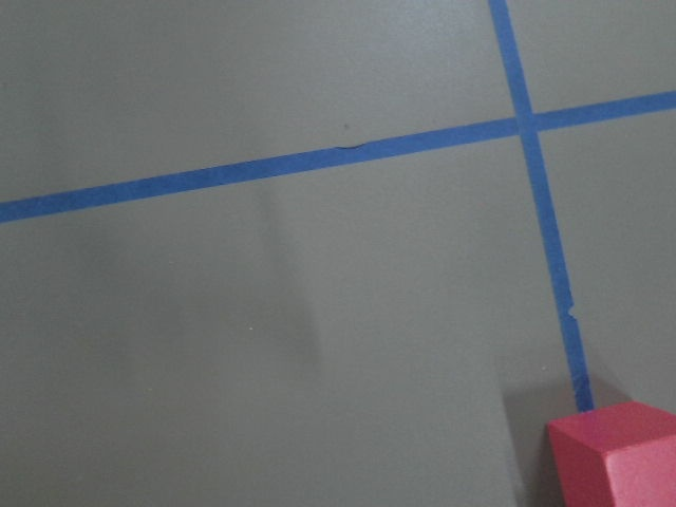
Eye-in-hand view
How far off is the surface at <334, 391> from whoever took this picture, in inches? Estimated at 9.9 in.
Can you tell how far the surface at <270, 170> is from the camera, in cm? The depth is 25.7 cm.
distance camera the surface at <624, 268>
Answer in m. Somewhere near 0.266 m.
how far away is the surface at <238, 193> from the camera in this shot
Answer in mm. The camera is 255 mm from the surface at <238, 193>.
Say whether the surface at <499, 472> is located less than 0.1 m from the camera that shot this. No.
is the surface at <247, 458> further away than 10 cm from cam Yes.
